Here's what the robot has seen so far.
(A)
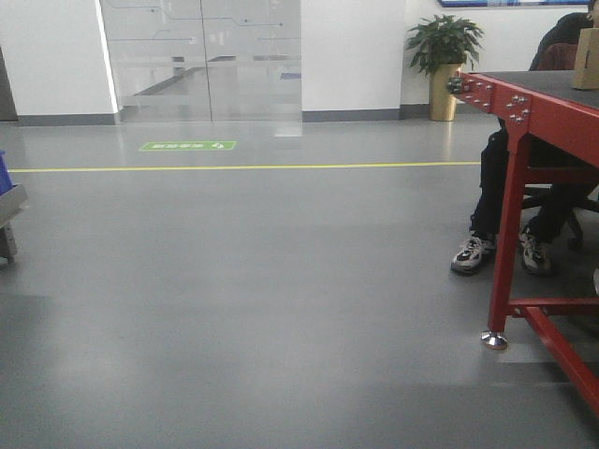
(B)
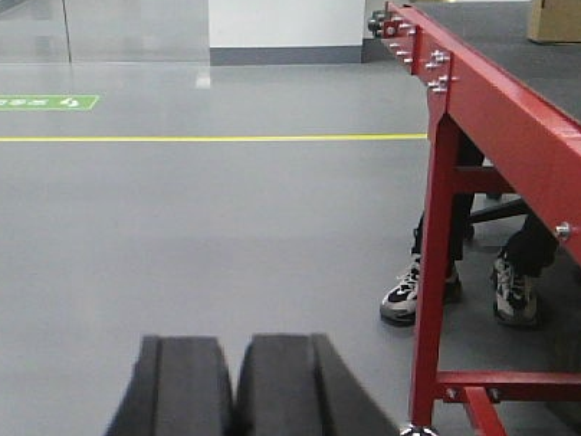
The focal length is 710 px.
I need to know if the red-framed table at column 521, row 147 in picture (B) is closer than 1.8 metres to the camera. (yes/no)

yes

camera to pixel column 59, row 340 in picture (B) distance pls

Looking through the camera, pixel column 59, row 340 in picture (B) is about 1.67 metres away.

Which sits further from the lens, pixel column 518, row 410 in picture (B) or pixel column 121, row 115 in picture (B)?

Of pixel column 121, row 115 in picture (B) and pixel column 518, row 410 in picture (B), the one sitting further away is pixel column 121, row 115 in picture (B).

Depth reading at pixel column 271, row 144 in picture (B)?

The distance from the camera to pixel column 271, row 144 in picture (B) is 2.92 metres.

